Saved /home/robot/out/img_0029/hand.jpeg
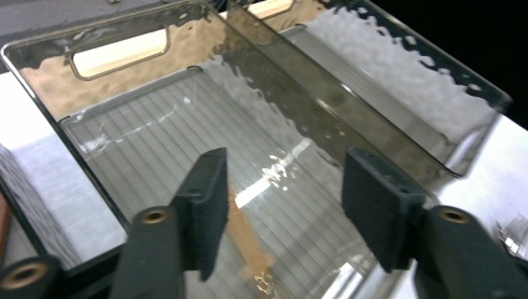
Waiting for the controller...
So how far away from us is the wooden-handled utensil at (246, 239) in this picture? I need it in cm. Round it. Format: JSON {"result_cm": 21}
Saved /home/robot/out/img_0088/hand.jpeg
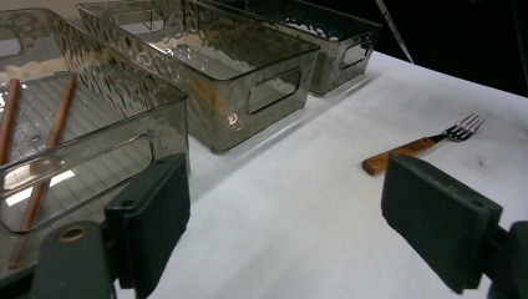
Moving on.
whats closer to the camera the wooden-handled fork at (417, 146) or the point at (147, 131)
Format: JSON {"result": "point at (147, 131)"}
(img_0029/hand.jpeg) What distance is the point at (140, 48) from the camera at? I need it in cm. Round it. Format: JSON {"result_cm": 24}
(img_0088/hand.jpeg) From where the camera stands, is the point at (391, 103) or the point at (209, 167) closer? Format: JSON {"result": "point at (209, 167)"}
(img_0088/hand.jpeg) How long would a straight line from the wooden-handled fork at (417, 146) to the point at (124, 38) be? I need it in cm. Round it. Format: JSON {"result_cm": 33}
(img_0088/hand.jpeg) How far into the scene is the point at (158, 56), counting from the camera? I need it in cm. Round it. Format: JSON {"result_cm": 25}
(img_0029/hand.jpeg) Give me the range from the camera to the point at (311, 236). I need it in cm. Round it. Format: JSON {"result_cm": 22}
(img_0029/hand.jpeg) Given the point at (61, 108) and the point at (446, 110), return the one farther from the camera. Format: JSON {"result": "point at (446, 110)"}
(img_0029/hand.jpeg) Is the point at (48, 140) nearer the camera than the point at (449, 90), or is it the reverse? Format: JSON {"result": "point at (48, 140)"}
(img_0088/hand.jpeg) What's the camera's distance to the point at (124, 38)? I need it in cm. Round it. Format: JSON {"result_cm": 28}
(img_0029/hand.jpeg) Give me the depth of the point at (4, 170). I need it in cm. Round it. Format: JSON {"result_cm": 16}
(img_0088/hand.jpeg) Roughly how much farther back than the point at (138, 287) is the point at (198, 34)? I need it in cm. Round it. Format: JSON {"result_cm": 37}
